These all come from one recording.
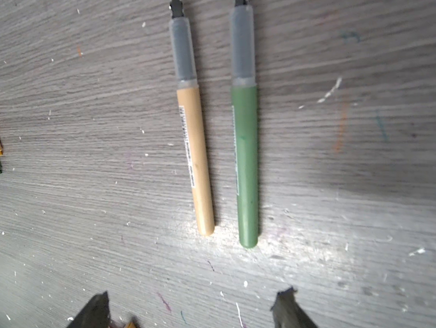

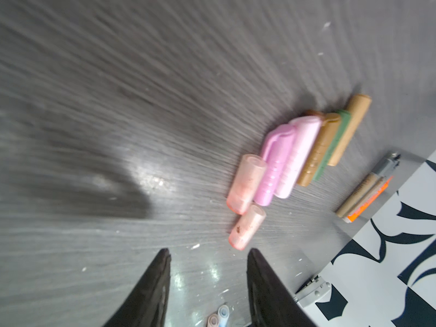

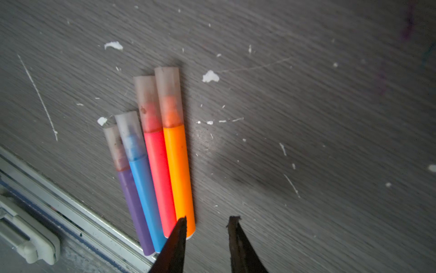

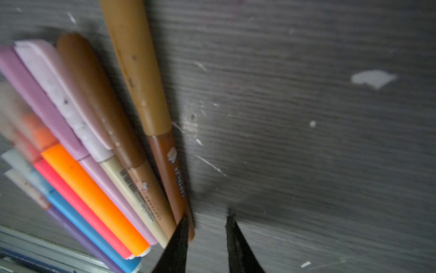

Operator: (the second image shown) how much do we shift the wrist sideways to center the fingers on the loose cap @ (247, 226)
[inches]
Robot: right 1.3 in
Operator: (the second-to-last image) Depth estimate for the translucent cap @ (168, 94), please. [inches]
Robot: 3.9 in
